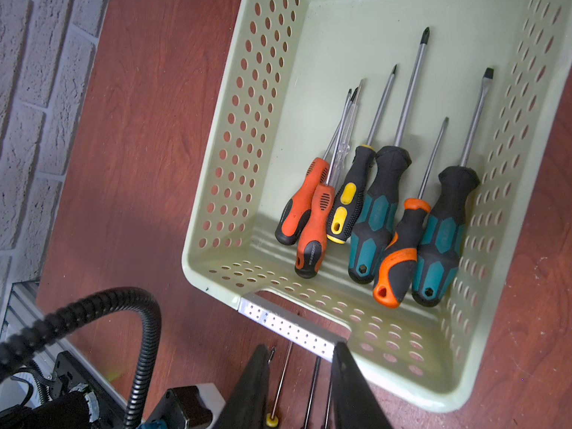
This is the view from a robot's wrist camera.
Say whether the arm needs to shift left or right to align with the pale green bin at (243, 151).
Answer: left
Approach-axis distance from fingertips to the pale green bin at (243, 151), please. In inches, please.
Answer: 6.9 in
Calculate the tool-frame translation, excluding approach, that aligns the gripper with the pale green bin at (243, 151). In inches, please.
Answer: 2.4 in left, then 1.3 in up
